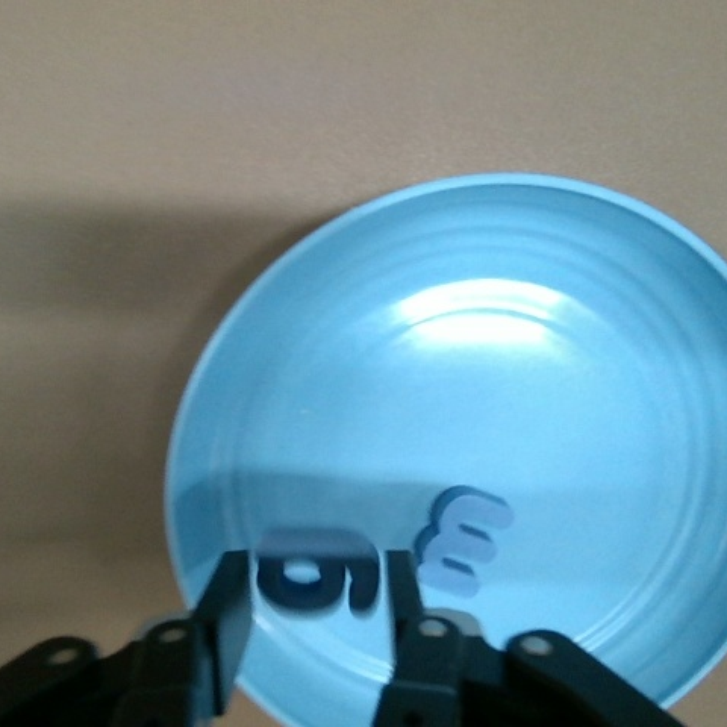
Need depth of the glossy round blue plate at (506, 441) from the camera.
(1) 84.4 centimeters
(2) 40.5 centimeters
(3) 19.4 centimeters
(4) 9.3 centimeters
(3) 19.4 centimeters
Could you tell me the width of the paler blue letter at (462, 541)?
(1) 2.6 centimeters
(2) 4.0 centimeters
(1) 2.6 centimeters
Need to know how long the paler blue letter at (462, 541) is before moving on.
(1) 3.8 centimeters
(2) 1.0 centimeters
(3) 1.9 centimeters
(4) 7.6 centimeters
(1) 3.8 centimeters
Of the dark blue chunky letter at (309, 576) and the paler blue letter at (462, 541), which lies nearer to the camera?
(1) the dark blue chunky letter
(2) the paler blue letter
(1) the dark blue chunky letter
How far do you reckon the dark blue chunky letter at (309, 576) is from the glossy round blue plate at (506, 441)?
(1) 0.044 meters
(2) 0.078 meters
(2) 0.078 meters
